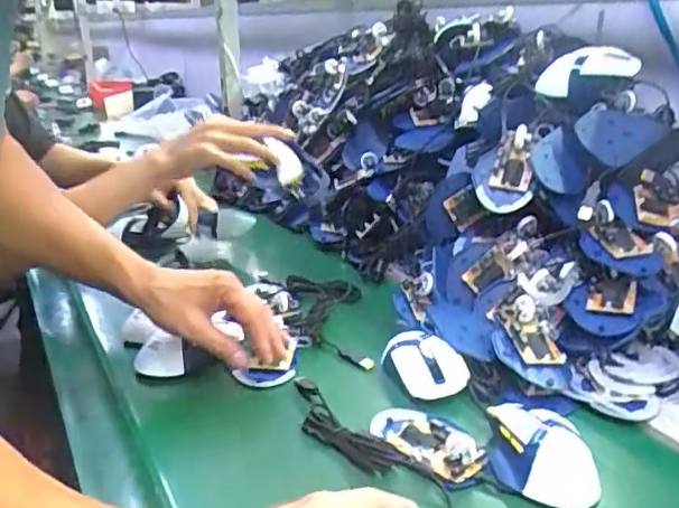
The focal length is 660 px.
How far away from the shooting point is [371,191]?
106.6 cm

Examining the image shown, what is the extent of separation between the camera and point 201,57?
2659 mm

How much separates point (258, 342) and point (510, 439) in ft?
0.797

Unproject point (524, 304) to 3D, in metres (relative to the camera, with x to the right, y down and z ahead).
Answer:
(0.202, 0.055, 0.718)

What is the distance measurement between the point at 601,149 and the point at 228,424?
1.857ft

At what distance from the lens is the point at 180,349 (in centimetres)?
69.9

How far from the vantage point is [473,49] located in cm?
113.0

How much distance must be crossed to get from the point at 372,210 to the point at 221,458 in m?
0.482

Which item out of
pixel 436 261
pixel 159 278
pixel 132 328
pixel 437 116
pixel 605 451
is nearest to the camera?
pixel 605 451

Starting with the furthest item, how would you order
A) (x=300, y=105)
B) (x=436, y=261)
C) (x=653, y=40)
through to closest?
(x=300, y=105), (x=653, y=40), (x=436, y=261)

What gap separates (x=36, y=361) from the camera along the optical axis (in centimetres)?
104.5

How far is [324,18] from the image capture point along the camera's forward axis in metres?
2.070

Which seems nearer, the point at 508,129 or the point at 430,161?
the point at 508,129

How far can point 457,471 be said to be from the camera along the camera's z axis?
54.3 centimetres

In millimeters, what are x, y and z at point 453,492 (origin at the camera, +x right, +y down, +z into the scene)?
(92, 193, 532)

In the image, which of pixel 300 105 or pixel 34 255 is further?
pixel 300 105

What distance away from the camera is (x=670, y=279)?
0.777 metres

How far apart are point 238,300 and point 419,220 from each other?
405 millimetres

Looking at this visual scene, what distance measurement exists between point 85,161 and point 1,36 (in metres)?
0.570

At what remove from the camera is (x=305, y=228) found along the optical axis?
119.2 cm

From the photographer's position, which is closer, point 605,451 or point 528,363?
point 605,451

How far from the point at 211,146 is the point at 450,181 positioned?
1.066 ft

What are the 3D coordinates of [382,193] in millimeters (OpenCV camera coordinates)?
(70, -99, 1073)
